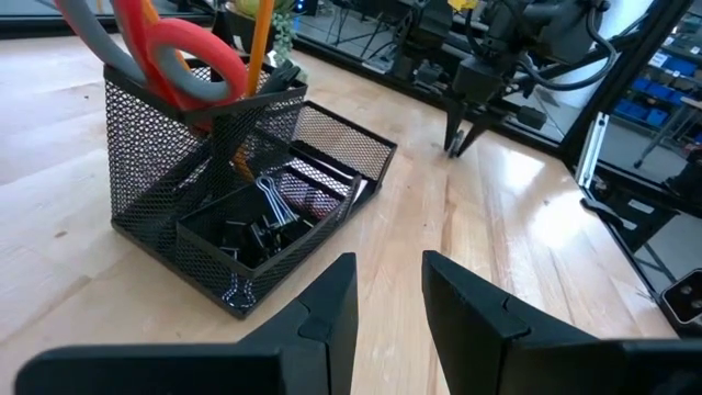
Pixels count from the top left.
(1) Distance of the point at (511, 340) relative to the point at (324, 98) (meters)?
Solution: 0.503 meters
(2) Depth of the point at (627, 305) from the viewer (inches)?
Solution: About 12.9 inches.
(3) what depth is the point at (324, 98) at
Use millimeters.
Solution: Maybe 524 millimeters.
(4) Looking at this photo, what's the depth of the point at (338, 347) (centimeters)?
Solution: Depth: 6.6 centimeters.
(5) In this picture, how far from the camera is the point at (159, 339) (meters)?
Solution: 0.166 meters.
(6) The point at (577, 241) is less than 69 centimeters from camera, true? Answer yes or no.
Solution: yes
